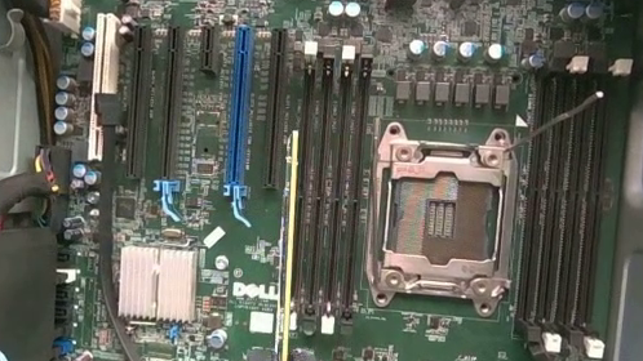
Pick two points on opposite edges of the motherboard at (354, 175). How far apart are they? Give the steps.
Actual size ≈ 30.8 cm
Endpoints: (72, 154), (617, 196)
Size in the image = √((617 − 72)² + (196 − 154)²) = 547 px
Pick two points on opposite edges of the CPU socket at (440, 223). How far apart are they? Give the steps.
Actual size ≈ 8.4 cm
Endpoints: (436, 296), (446, 143)
Size in the image = √((446 − 436)² + (296 − 143)²) = 153 px
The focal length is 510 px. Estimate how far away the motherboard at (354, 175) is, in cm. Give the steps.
Depth = focal length × actual size / size in the image = 510 × 30.8 / 547 = 28.7 cm
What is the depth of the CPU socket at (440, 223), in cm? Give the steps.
Depth = focal length × actual size / size in the image = 510 × 8.4 / 153 = 28.0 cm
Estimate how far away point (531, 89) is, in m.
0.274
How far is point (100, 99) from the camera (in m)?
0.287
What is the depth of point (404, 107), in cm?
28.4
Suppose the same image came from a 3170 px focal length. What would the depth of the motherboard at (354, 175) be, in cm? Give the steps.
Depth = focal length × actual size / size in the image = 3170 × 30.8 / 547 = 178.5 cm
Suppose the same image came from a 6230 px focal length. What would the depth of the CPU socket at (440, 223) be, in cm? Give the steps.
Depth = focal length × actual size / size in the image = 6230 × 8.4 / 153 = 342.0 cm
